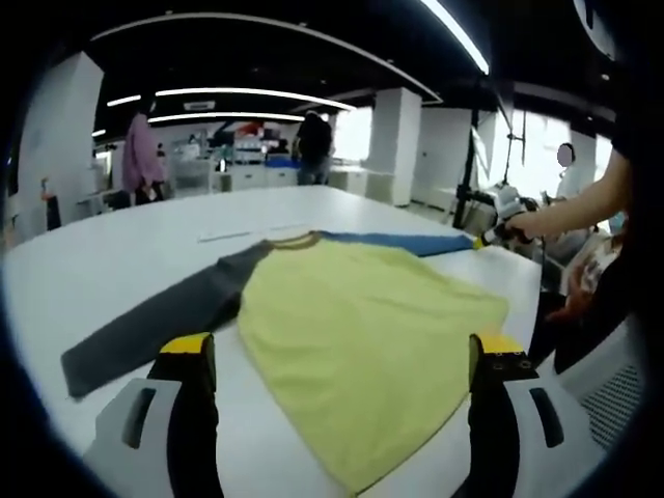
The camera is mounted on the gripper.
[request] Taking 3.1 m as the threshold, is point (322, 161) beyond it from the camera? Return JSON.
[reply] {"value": false}
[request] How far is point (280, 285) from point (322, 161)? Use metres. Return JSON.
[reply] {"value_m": 2.42}
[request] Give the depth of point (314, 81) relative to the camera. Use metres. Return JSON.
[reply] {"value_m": 3.79}
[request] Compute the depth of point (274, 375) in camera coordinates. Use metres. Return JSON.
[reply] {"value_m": 0.17}
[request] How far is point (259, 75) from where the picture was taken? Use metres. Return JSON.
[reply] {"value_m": 3.30}
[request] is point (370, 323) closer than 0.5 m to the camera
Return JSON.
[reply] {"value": true}
